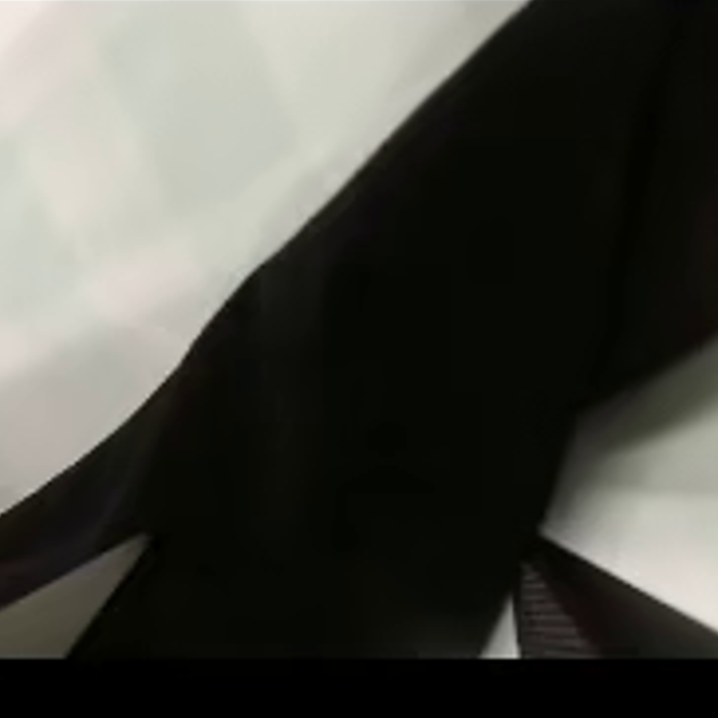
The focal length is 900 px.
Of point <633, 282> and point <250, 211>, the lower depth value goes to point <633, 282>.
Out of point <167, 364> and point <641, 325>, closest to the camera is point <641, 325>.
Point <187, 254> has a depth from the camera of 201mm.
